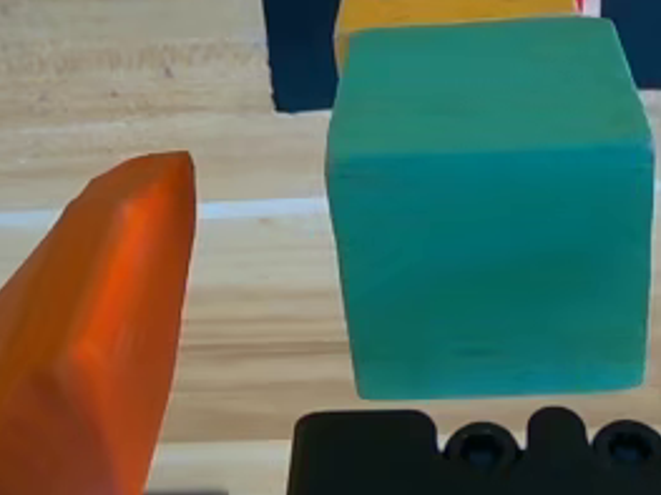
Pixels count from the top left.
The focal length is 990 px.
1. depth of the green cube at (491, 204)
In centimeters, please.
11.8 cm from the camera.
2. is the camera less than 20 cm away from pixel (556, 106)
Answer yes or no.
yes
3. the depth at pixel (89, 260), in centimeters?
Looks like 11.2 cm.
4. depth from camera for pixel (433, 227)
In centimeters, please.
Approximately 12.0 cm.
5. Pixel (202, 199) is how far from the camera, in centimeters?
It's about 27.3 cm away.
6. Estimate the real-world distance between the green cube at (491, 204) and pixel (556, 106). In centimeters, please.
That's roughly 1.5 cm.
